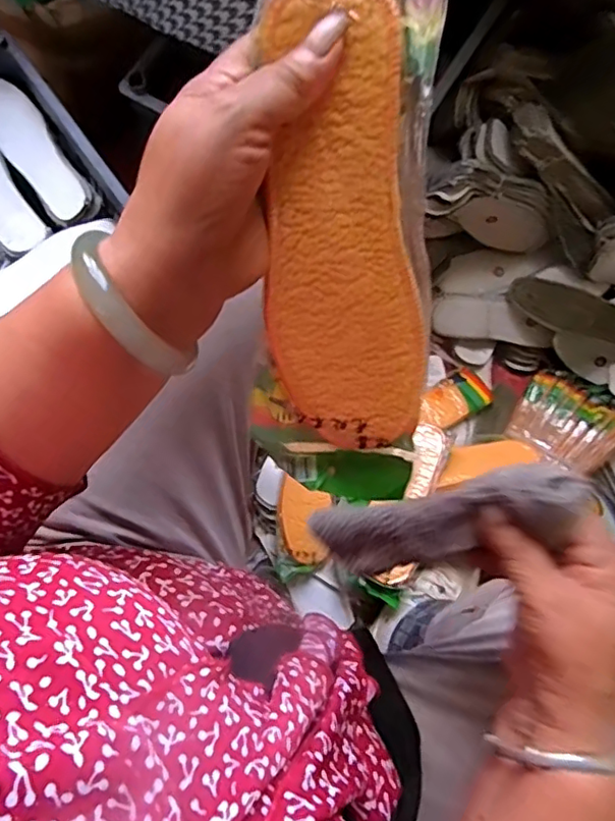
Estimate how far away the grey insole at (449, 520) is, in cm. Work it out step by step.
Edge pixels: (314, 536), (593, 502)
Physical size ≈ 17.4 cm
Apparent size = √((593 − 314)² + (536 − 502)²) = 281 px
Focal length ≈ 580 px
Distance = focal length × physical size / apparent size = 580 × 17.4 / 281 = 35.9 cm
